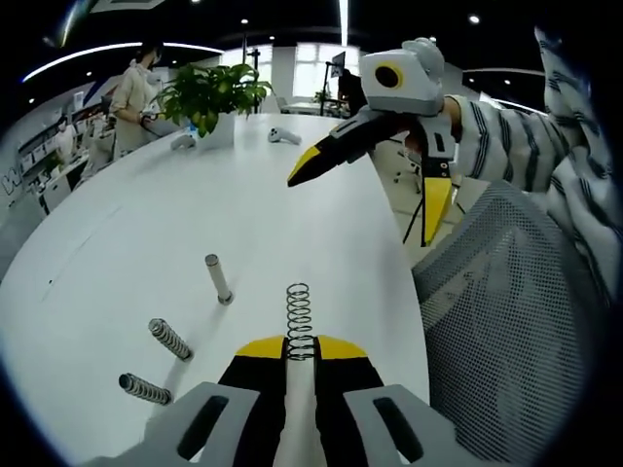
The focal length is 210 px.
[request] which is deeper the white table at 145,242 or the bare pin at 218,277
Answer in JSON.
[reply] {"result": "white table"}
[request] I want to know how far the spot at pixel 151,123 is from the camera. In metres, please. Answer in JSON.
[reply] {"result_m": 0.878}
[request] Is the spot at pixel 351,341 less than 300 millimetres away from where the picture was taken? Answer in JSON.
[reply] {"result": true}
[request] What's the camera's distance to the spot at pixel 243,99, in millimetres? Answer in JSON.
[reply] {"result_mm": 536}
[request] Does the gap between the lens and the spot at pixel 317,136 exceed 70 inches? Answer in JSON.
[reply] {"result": false}
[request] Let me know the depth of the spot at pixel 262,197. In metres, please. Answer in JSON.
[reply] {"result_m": 0.358}
